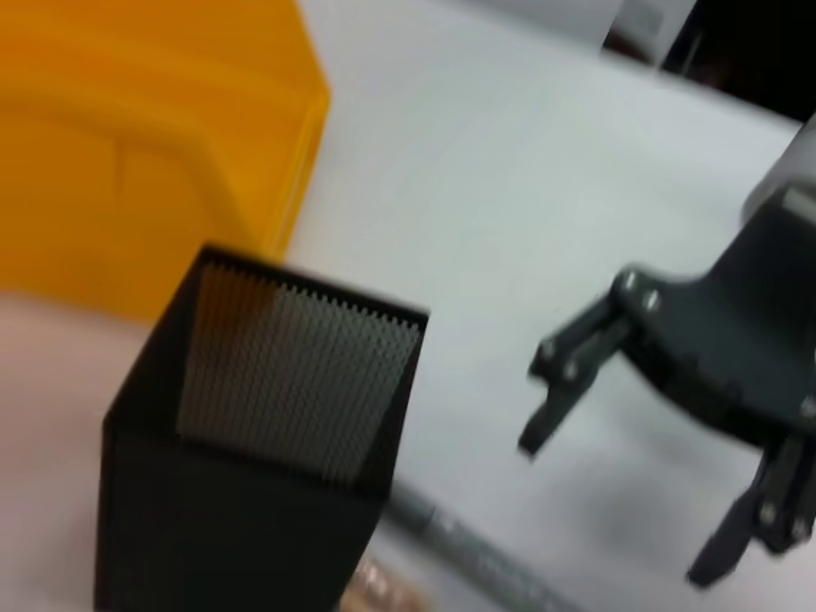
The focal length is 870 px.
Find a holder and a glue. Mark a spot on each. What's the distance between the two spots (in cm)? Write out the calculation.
Holder: pixel (260, 474), depth: about 21.9 cm
Glue: pixel (474, 561), depth: about 33.6 cm
Gap across the image: about 8.2 cm
Depth gap = 33.6 - 21.9 = 11.7 cm
Total distance = sqrt(gap across the image^2 + depth gap^2) = sqrt(8.2^2 + 11.7^2) = 14.3 cm
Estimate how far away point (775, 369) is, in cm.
28.8
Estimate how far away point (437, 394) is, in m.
0.396
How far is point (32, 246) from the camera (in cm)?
34.3
